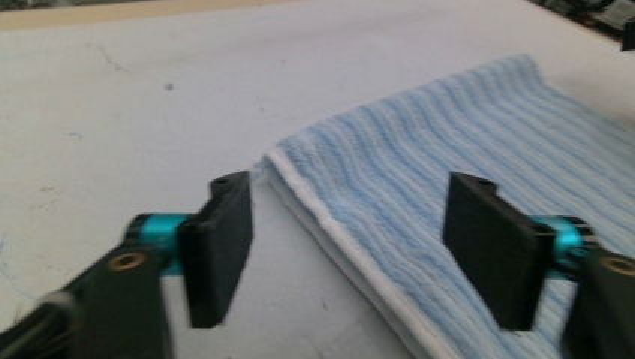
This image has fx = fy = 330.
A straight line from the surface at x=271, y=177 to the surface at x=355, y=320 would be 7.6 cm long.
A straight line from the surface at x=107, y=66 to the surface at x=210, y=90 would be 6.6 cm long.
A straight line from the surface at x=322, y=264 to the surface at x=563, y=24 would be 50.0 cm long.
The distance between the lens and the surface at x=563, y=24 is 43.0 cm.
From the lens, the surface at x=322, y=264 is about 13.9 cm away.
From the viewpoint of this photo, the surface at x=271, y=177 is 16.1 cm away.
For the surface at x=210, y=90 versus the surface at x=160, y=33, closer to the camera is the surface at x=210, y=90.
